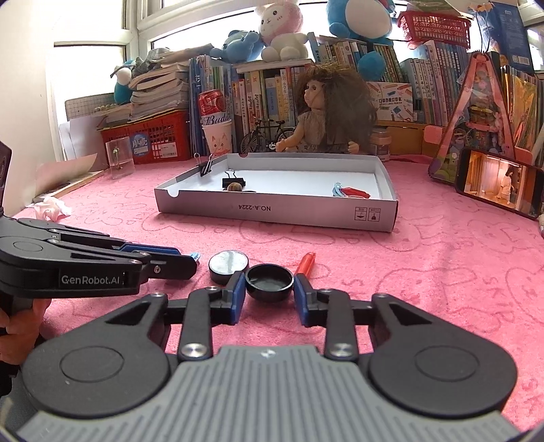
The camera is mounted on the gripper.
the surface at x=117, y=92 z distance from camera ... 69.8cm
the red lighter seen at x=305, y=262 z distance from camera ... 19.7cm
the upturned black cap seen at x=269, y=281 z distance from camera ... 16.1cm
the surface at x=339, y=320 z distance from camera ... 7.3cm
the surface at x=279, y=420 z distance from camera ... 3.5cm
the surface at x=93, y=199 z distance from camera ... 43.8cm
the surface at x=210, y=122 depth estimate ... 59.3cm
